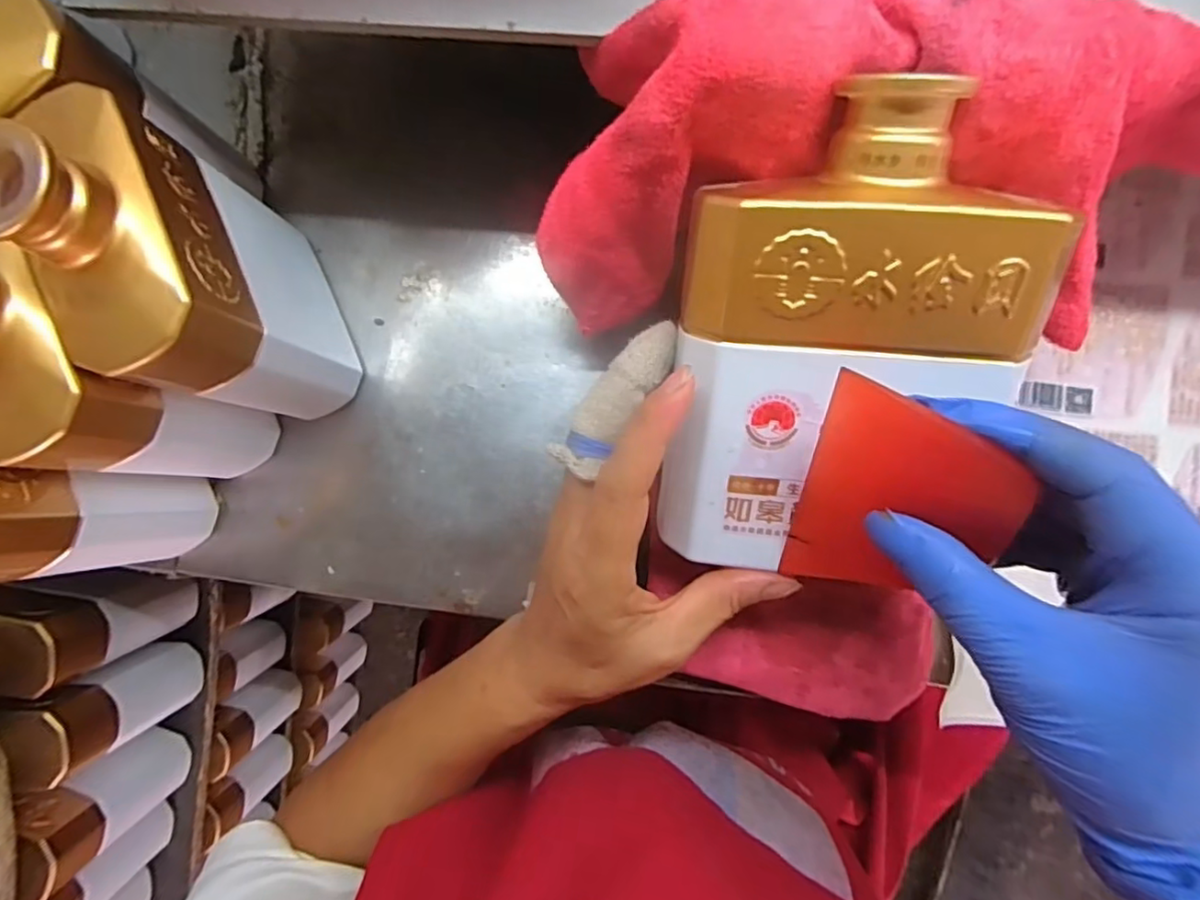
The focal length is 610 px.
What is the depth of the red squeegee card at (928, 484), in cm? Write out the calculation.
Edge pixels: (811, 457), (1024, 525)
Physical size ≈ 7.2 cm
Size in the image = √((1024 - 811)² + (525 - 457)²) = 224 px
Distance = focal length × physical size / size in the image = 610 × 7.2 / 224 = 19.6 cm
